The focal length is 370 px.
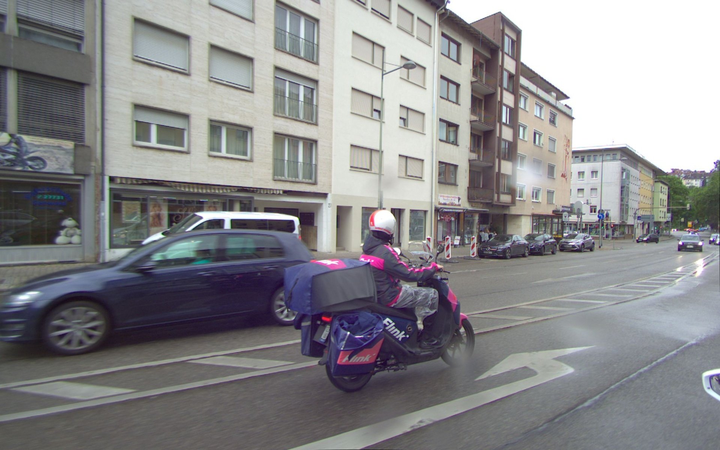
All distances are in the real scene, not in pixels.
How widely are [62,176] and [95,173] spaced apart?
888 mm

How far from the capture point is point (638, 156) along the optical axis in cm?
7377

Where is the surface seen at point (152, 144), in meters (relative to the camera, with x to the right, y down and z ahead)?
(-7.72, -2.94, 13.51)

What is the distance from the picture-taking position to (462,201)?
94.5 ft

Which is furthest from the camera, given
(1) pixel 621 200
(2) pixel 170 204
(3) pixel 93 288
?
(1) pixel 621 200

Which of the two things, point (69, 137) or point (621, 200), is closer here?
point (69, 137)

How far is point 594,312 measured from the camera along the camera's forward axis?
680 cm

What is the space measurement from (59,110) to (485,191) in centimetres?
2693

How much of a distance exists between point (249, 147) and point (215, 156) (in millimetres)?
1656

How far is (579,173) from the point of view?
66.9 m

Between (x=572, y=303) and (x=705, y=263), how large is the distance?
16.9 meters

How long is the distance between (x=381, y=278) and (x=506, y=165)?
1305 inches

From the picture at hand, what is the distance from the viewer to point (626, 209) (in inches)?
2784

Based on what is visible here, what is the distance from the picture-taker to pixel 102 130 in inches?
493

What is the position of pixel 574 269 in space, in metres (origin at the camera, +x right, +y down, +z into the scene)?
(8.35, 1.56, 14.57)

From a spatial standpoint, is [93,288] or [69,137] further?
[69,137]

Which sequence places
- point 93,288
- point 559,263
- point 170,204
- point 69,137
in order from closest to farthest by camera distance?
point 93,288
point 69,137
point 559,263
point 170,204

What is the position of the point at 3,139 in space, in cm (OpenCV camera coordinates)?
(-1052, -248, 1081)

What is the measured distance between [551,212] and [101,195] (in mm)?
42989

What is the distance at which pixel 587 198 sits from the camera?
216 ft

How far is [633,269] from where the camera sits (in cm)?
1449

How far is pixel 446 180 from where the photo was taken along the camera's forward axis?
27.1 metres
